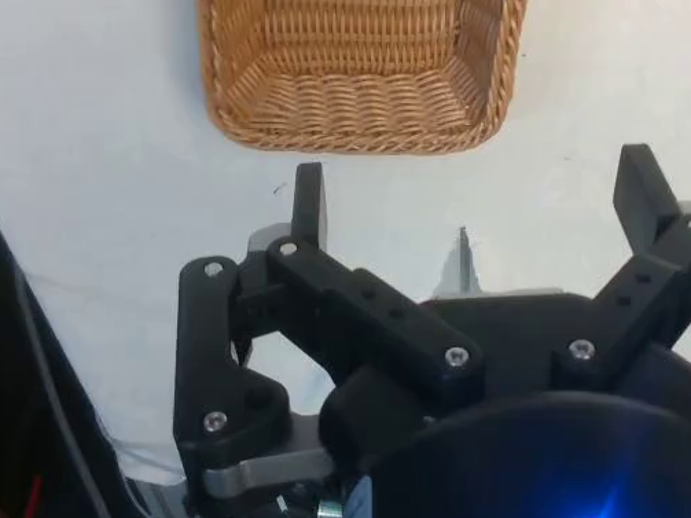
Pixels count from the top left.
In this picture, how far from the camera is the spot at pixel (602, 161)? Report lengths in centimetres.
about 64.9 centimetres

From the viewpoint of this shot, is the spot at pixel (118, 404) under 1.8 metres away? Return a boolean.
true

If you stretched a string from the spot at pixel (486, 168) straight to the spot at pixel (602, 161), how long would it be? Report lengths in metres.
about 0.089 metres

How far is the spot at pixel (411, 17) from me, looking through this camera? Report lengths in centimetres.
about 54.9 centimetres

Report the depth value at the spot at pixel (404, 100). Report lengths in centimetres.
about 57.5 centimetres

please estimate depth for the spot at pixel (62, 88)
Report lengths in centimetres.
about 60.4 centimetres

